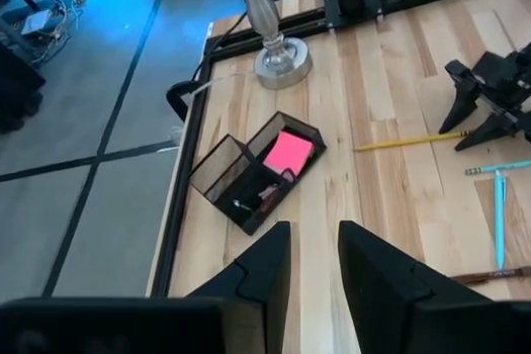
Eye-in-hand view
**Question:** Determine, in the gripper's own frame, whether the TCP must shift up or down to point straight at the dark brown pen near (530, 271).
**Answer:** Down

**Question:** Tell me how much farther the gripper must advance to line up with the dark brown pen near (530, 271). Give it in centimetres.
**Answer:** ~23.8 centimetres

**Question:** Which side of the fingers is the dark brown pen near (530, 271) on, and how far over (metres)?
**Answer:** Right: 0.287 metres

